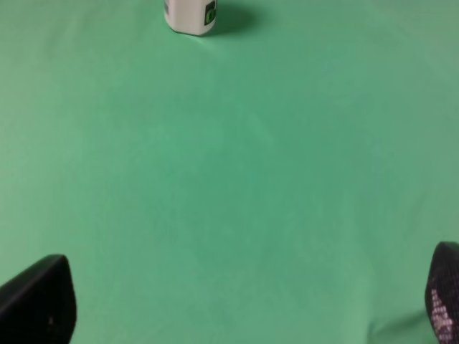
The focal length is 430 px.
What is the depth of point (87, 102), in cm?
42.0
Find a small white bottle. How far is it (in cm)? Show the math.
Position in the image: (191, 17)
Opposite edges: (165, 17), (214, 17)
Span in the image = 214 - 165 = 49 px
Physical span: about 5.4 cm
Depth = focal length * physical span / span in the image = 430 * 5.4 / 49 = 47.4 cm
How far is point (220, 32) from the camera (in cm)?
49.4
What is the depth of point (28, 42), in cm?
44.9
